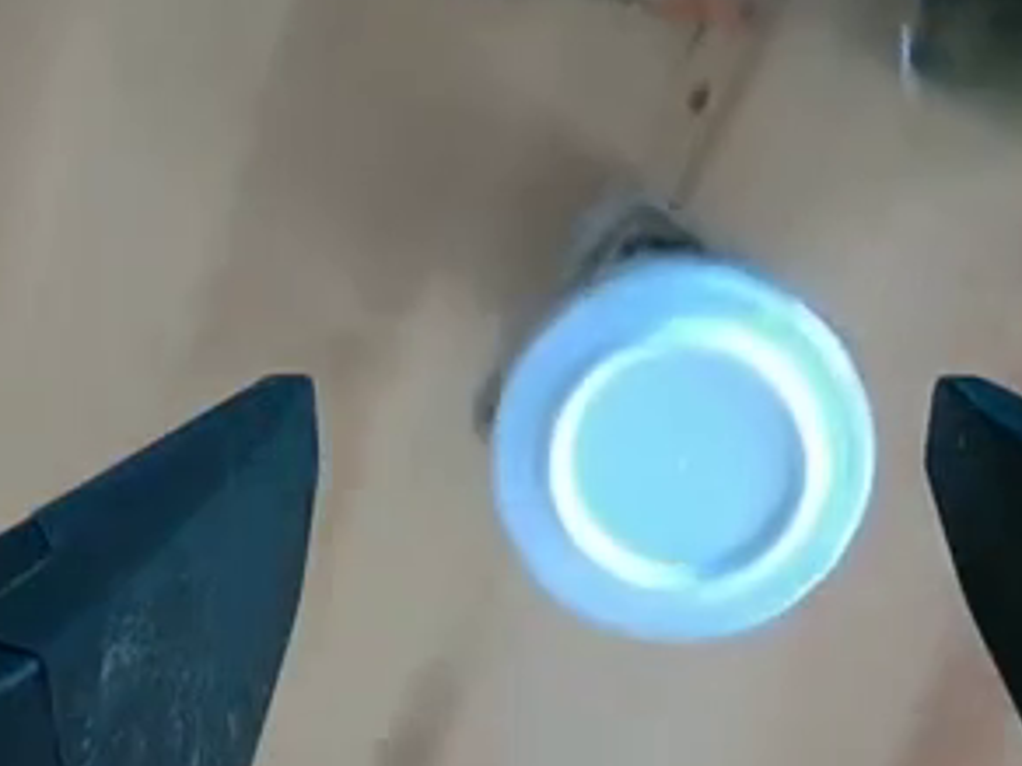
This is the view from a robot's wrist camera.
Question: 0.07 m of clearance, enough for the white-lidded jar at (x=684, y=456)?
Answer: Yep

